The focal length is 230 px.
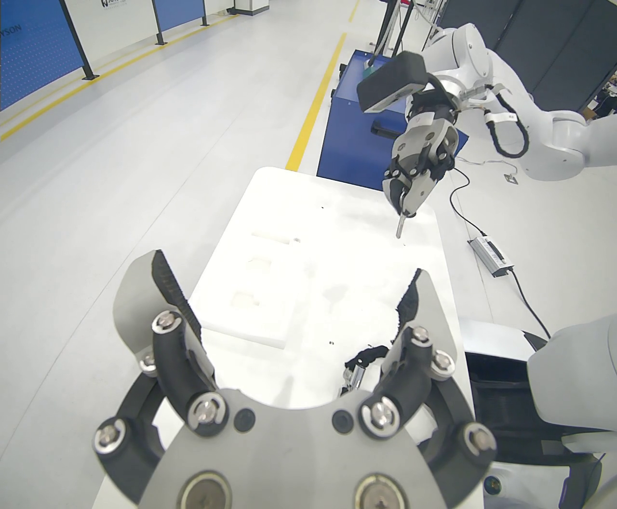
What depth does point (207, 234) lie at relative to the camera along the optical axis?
1341 millimetres

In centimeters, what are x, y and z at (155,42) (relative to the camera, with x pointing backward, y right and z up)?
(-319.4, -209.3, 325.2)

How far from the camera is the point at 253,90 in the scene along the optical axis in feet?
8.236

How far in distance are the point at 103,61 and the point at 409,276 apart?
13.815 ft

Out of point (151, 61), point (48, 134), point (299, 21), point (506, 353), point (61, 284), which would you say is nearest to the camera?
point (506, 353)

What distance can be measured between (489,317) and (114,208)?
2.291m

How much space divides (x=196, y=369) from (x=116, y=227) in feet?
5.256

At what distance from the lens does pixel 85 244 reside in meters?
1.210

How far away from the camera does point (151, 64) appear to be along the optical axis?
8.925 feet

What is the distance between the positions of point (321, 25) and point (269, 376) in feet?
22.493

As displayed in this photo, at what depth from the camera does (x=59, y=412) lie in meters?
0.782

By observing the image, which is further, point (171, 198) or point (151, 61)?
point (151, 61)

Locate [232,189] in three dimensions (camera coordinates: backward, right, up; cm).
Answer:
(-158.3, -43.4, 48.0)

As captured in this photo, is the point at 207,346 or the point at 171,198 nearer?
the point at 207,346

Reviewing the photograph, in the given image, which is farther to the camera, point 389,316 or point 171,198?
point 171,198

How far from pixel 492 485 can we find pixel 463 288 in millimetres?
1031

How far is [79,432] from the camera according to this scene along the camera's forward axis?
2.494 ft

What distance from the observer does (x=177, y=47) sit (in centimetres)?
314.6

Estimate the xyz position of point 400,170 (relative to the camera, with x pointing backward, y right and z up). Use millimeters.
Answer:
(-294, 136, 114)

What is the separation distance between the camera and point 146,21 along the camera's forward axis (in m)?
2.789

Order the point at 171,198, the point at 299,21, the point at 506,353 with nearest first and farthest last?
the point at 506,353, the point at 171,198, the point at 299,21

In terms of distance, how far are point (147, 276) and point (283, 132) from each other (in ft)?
7.512

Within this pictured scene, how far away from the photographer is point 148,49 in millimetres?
3024
